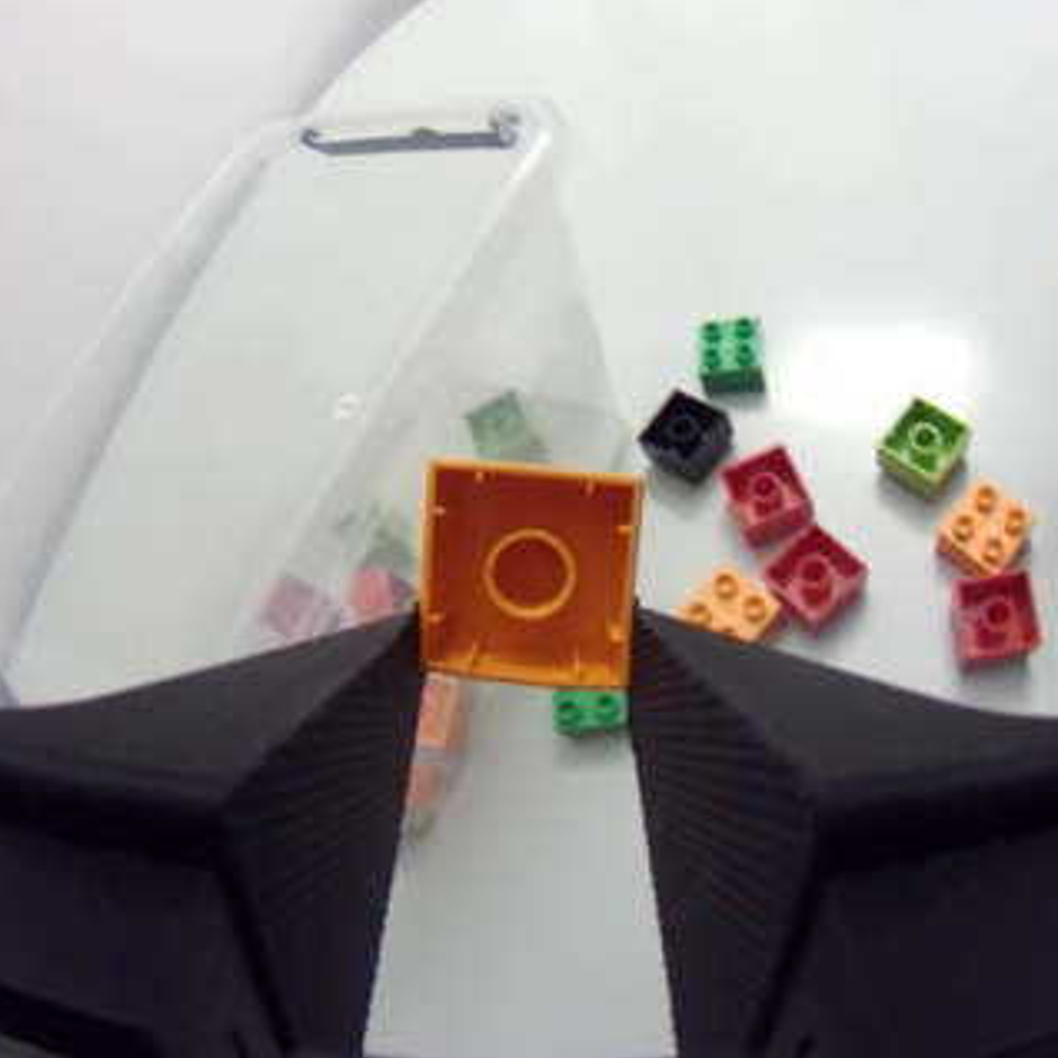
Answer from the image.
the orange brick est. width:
0.030 metres.
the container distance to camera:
0.332 metres.
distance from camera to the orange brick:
0.107 metres.
